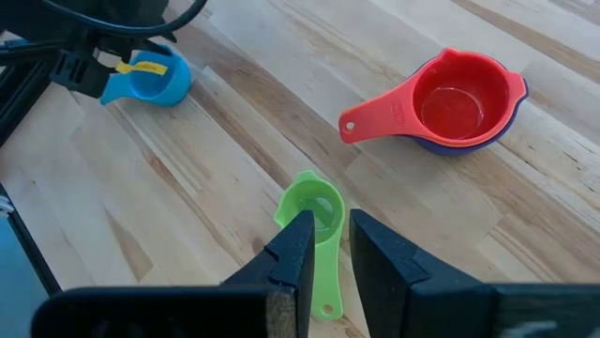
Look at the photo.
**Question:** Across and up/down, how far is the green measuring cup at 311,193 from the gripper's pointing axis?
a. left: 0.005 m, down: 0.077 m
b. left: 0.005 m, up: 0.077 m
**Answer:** a. left: 0.005 m, down: 0.077 m

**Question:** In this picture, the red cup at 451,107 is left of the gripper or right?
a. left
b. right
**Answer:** b. right

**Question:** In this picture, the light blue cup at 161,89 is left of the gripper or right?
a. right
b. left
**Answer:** b. left

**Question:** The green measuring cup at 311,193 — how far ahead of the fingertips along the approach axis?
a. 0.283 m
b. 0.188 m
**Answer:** b. 0.188 m

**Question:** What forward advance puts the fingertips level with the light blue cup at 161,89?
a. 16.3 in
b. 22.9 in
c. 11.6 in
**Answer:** c. 11.6 in

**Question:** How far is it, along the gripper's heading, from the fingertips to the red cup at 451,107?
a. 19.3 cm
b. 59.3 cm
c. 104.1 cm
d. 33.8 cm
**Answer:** a. 19.3 cm

